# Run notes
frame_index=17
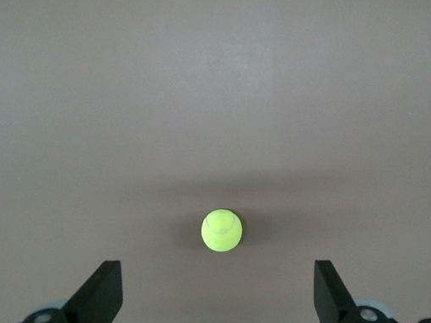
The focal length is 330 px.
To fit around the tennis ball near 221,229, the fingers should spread 65 mm.
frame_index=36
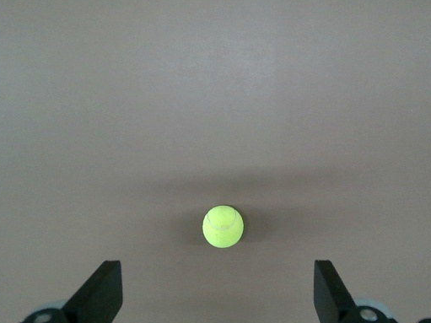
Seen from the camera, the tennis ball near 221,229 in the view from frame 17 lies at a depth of 495 mm.
